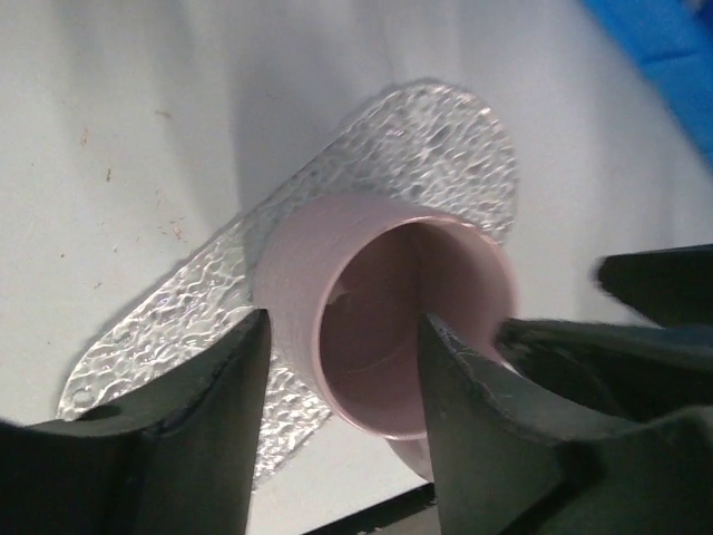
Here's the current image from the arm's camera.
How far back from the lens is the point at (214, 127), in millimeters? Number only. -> 228
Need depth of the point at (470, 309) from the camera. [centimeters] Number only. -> 22.8
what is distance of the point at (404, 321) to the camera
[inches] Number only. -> 10.7
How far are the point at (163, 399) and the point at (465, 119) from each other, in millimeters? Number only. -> 242
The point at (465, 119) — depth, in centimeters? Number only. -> 27.7
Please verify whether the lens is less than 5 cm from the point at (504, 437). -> no
